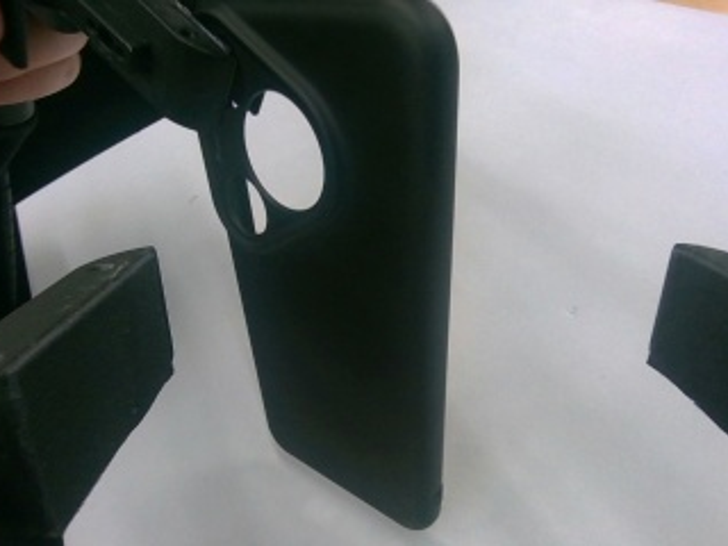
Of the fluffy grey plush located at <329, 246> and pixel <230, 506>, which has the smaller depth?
Not in view.
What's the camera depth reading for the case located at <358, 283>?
127 mm.
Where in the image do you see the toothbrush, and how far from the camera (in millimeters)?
Not visible.
